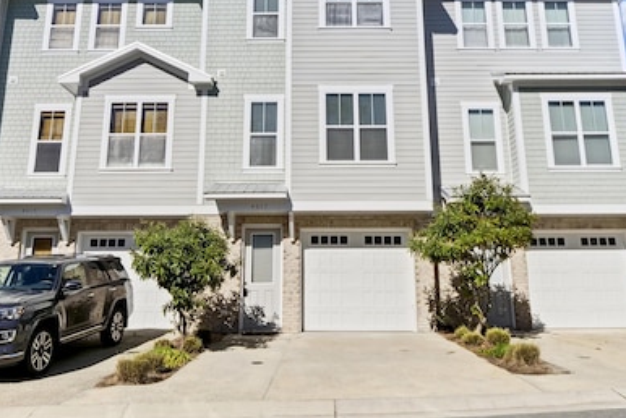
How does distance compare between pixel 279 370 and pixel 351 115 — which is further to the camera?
pixel 351 115

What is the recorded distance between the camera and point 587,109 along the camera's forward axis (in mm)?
13756

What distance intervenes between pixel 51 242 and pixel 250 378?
8619 millimetres

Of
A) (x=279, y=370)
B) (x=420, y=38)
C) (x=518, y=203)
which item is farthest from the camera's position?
(x=420, y=38)

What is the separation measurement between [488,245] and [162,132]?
30.2ft

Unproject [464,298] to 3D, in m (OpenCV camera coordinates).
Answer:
(3.97, 2.33, 12.98)

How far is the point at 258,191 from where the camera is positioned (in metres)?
12.6

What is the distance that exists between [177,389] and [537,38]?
1428 cm

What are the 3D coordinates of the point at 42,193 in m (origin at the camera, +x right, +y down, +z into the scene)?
(-7.39, -0.44, 13.26)

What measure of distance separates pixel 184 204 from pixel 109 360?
4886 mm

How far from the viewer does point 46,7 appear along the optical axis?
15.2m

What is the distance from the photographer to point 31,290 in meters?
8.84

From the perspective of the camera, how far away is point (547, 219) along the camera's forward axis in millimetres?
13597

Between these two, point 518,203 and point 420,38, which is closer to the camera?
point 518,203

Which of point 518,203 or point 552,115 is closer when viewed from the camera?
point 518,203

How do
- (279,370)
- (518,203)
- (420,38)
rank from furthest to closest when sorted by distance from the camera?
(420,38)
(518,203)
(279,370)

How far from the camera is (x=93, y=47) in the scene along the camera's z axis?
14.9 meters

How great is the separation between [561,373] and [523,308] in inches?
204

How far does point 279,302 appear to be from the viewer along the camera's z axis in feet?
43.6

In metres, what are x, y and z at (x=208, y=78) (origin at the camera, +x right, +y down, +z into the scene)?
(-2.99, -3.75, 13.70)

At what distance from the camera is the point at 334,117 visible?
1336 cm

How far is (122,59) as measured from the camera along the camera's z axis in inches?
544

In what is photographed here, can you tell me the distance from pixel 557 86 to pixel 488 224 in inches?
220
